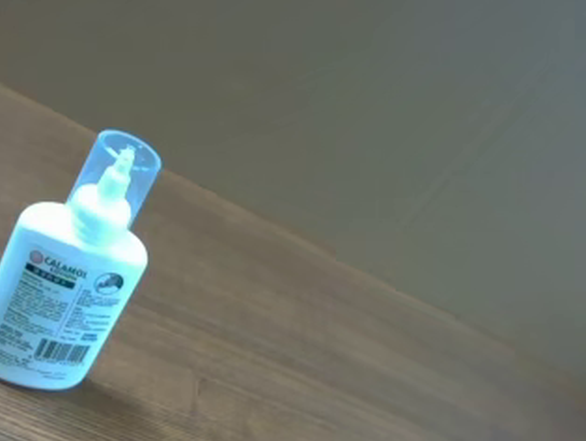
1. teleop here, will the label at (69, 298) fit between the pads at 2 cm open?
no
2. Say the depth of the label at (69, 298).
11.1 in
